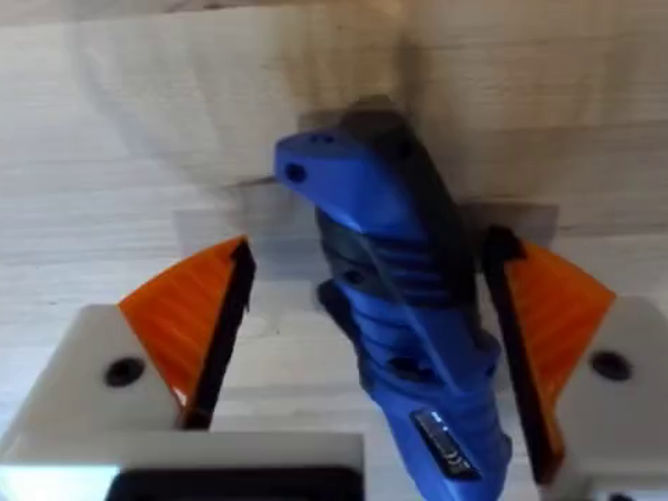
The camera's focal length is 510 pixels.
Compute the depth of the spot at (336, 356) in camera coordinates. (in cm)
24.6 cm.
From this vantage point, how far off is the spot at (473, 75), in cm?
18.2 cm.
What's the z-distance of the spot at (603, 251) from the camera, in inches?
8.5 in.
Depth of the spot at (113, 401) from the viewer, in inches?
5.9 in.
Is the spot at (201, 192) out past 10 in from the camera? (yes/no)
No.
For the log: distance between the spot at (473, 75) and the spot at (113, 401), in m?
0.160 m.
